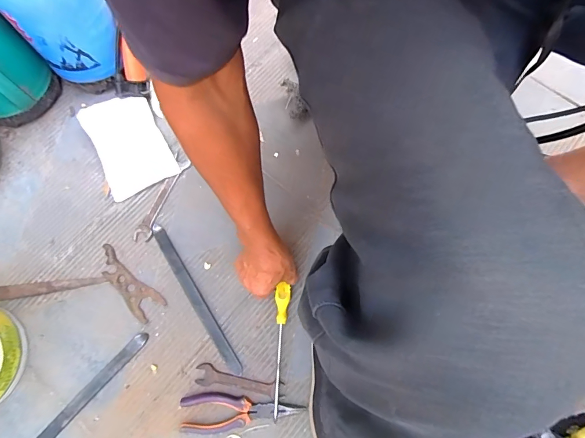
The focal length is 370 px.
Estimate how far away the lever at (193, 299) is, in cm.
62.7
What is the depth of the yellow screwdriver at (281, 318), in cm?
58.7
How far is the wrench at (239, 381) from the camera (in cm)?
58.1
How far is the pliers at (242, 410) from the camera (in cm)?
56.7
